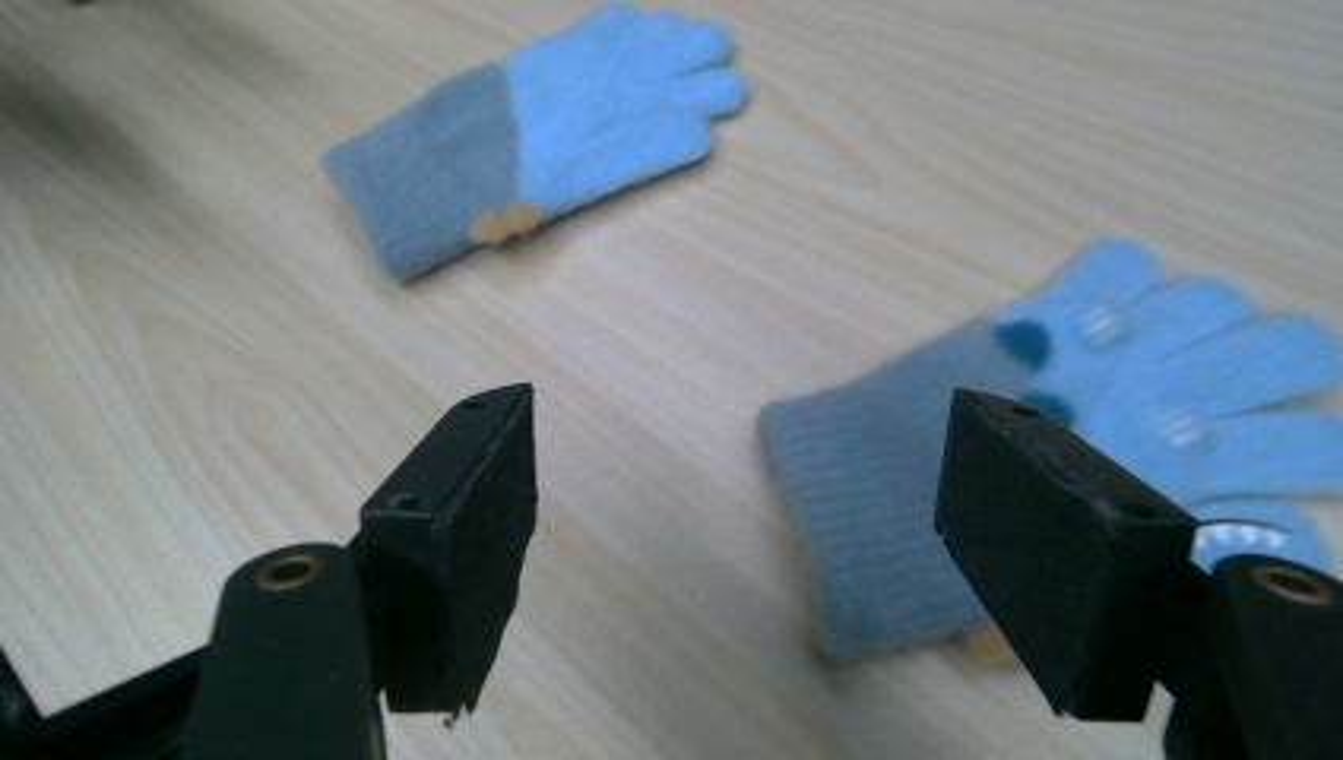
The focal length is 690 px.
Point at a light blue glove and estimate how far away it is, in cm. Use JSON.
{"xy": [581, 118], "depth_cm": 21.3}
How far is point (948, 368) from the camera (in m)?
0.16
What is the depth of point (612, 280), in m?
0.20
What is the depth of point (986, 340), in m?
0.16
